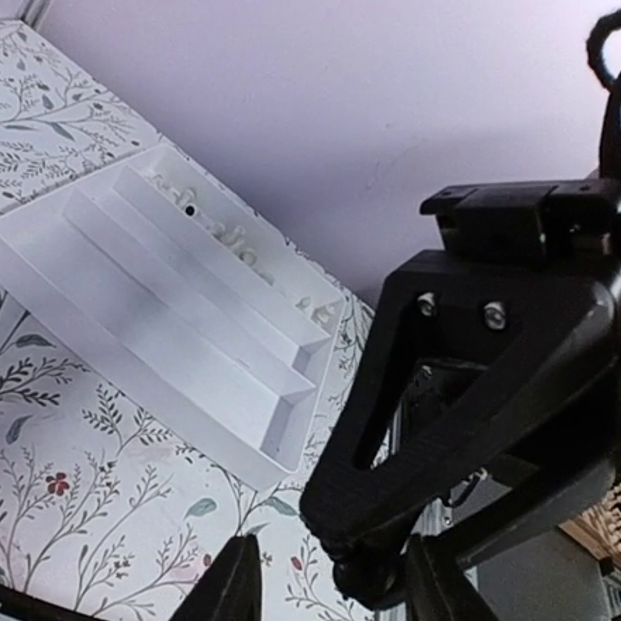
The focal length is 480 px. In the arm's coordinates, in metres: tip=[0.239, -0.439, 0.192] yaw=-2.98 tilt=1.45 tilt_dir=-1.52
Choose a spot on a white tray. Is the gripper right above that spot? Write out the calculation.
White tray: at (206, 344)
Where the gripper would land: (334, 556)
Offset right in the image: about 0.011 m, ignoring height (the point only appears left of the landing spot because of the viewpoint)
Offset up in the image: about 0.246 m
Image right, in the arm's axes = (cos(yaw), sin(yaw)) = (cos(-2.98), sin(-2.98)) = (-0.987, -0.161)
Image up, in the arm's axes = (-sin(yaw), cos(yaw)) = (0.161, -0.987)
Move = offset right * image right + offset up * image up = 0.011 * (-0.987, -0.161) + 0.246 * (0.161, -0.987) = (0.029, -0.245) m
New position = tip + move = (0.239, -0.439) + (0.029, -0.245) = (0.268, -0.684) m
Distance to move = sqrt(0.029^2 + (-0.245)^2) = 0.247 m
Lined up (within 0.02 m)? 0.247 >= 0.02, so no
